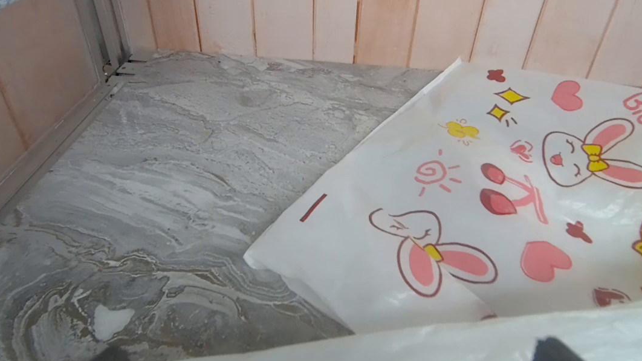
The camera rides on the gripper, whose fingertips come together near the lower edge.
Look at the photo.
Counting only the direction the gripper points, the thin translucent white plastic bag near [535, 192] is ahead of the jaw tips by 17.0 centimeters.
Measured against the claw, the thin translucent white plastic bag near [535, 192] lies right.
